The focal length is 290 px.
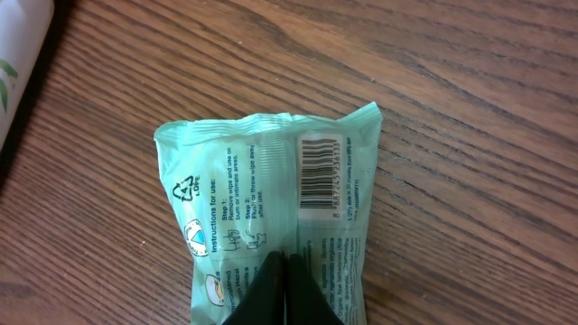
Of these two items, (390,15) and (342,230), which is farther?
(390,15)

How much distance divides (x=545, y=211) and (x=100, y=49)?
19.8 cm

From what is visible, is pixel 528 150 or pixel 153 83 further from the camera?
pixel 153 83

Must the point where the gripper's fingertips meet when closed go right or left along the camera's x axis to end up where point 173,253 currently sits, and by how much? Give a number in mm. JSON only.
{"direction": "left", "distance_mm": 49}

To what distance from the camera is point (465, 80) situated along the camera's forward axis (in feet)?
0.364

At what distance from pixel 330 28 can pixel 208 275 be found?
0.347 ft

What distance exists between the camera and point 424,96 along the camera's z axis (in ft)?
0.371

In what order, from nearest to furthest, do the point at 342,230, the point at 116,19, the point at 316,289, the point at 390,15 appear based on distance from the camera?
the point at 316,289 < the point at 342,230 < the point at 390,15 < the point at 116,19

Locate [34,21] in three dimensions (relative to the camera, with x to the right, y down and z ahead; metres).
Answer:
(-0.108, -0.060, 0.124)

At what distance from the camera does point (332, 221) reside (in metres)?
0.094

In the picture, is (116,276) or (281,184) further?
(116,276)

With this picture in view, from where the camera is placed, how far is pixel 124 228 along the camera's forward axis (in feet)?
0.430

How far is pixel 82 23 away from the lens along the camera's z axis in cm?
14.0

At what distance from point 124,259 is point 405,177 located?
0.126 m

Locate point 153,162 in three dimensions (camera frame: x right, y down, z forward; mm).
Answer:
(-59, 0, 130)

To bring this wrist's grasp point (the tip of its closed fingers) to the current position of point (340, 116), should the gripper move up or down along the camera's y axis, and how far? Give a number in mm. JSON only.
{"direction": "up", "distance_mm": 53}

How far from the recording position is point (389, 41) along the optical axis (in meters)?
0.116

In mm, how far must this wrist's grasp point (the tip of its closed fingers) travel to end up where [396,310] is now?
50

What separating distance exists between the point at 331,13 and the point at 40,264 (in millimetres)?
175

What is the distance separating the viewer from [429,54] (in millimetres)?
114

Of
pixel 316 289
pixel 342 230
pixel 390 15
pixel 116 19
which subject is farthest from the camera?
pixel 116 19

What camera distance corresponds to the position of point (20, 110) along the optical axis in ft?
0.470

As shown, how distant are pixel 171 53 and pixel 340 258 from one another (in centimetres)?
11.2

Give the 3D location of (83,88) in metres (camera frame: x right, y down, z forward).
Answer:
(-0.097, -0.034, 0.138)

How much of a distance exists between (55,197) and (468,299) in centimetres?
18.3

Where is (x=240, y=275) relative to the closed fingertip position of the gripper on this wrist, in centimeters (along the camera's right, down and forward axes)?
(-1.5, 0.3, 0.0)

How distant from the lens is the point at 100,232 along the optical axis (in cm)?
13.3
